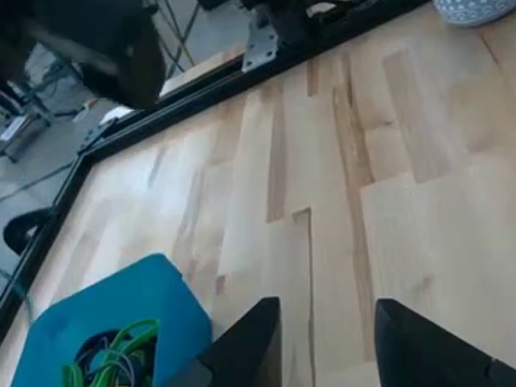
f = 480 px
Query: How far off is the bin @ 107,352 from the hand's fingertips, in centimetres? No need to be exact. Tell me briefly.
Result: The bin @ 107,352 lies roughly 28 cm from the fingertips.
